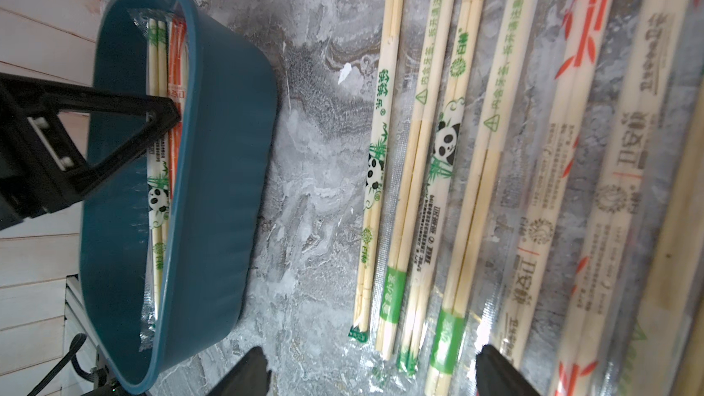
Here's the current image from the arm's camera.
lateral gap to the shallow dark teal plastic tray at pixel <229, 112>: 8.7 centimeters to the left
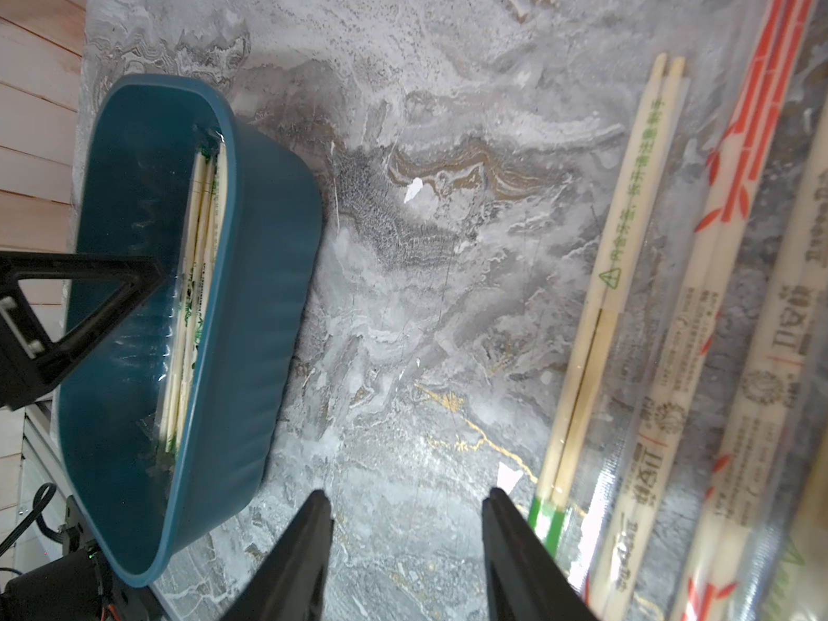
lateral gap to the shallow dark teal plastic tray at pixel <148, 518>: 16.4 centimeters to the left
